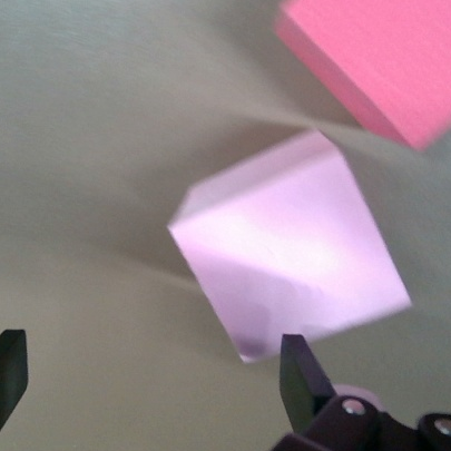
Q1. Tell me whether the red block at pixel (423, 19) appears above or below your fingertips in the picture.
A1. Above

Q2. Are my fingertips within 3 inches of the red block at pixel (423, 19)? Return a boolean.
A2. False

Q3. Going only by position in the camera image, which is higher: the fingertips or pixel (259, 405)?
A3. The fingertips

